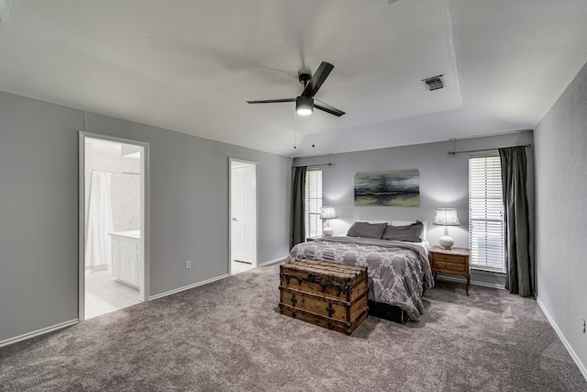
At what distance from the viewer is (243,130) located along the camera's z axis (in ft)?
15.2

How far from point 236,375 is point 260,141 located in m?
3.92

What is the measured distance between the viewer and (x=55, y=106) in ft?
9.48

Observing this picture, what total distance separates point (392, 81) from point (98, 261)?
5.93 meters

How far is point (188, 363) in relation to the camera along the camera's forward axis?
7.57 ft

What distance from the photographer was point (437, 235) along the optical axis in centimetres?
463

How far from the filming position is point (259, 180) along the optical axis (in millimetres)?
5543

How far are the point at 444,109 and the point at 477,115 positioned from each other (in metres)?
0.48

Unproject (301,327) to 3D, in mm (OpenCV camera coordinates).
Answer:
(84, 1419, 2932)

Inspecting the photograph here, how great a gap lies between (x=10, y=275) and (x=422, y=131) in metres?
5.55

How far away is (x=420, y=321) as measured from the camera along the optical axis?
3.04m

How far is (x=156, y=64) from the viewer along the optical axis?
258 centimetres

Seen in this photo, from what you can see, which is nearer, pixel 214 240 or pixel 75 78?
pixel 75 78

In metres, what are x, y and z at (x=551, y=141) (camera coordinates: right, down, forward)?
(2.82, -0.59, 2.96)

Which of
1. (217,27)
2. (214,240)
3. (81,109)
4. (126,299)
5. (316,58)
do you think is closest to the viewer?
(217,27)

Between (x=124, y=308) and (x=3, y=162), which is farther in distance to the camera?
(x=124, y=308)

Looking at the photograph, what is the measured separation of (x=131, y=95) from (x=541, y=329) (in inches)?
202

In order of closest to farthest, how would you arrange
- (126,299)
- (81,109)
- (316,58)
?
1. (316,58)
2. (81,109)
3. (126,299)

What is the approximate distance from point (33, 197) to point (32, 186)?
112 millimetres

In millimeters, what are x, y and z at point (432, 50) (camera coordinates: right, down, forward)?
(1191, -1250, 2322)

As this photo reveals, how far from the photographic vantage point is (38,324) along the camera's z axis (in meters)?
2.75

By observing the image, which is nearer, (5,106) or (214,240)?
(5,106)

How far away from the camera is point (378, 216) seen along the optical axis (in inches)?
208
